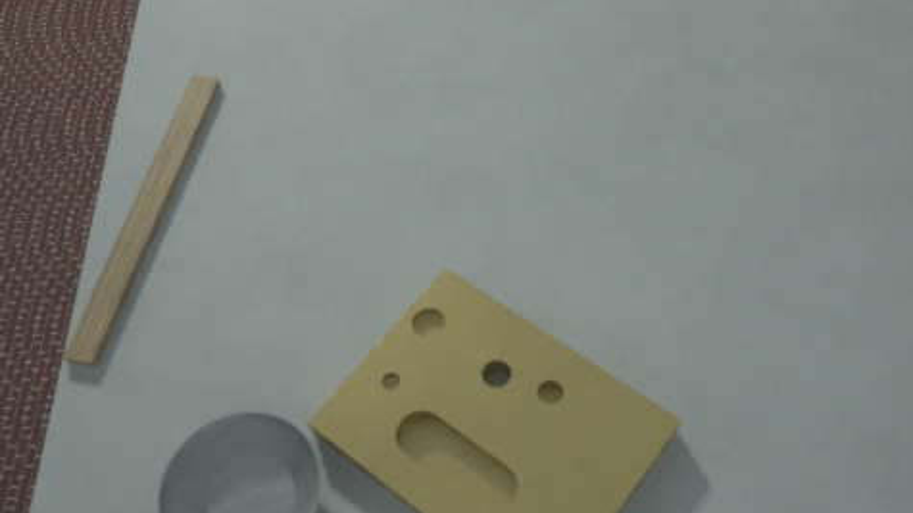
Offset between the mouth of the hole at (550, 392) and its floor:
1 cm
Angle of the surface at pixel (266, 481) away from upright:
90°
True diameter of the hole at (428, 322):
2 cm
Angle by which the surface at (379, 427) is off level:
0°
